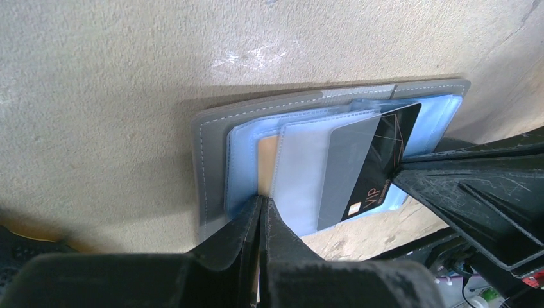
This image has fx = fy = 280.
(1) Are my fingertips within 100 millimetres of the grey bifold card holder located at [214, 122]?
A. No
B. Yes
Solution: B.
